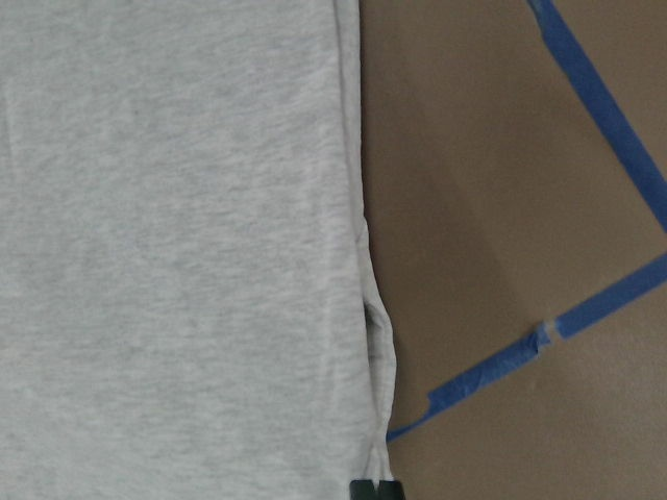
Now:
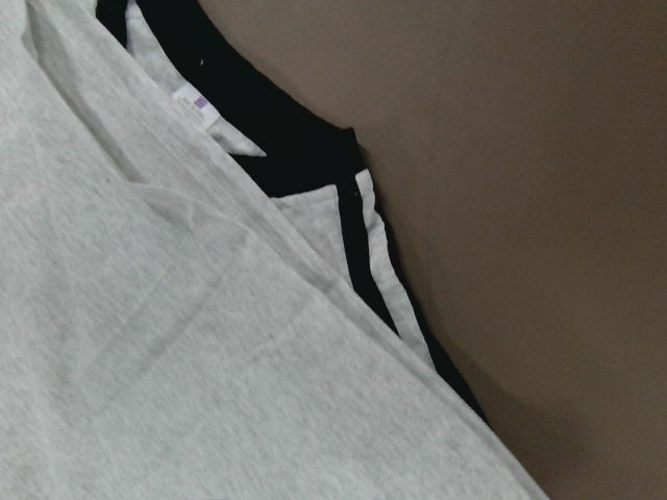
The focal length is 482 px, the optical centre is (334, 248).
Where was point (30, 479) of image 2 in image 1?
out of view
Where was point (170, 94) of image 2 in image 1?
out of view
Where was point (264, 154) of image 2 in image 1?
out of view
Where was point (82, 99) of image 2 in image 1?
out of view
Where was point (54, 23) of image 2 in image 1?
out of view
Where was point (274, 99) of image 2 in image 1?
out of view
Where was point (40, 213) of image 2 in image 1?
out of view
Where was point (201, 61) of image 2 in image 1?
out of view
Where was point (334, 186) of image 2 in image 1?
out of view
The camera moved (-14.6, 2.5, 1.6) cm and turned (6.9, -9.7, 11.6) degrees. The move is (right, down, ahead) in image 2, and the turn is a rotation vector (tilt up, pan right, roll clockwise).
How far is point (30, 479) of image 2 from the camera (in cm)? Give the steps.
In image 1: out of view, so can't triangulate
Depth ~ 27.8 cm
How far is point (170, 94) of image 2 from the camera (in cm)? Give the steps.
In image 1: out of view, so can't triangulate
Depth ~ 24.3 cm
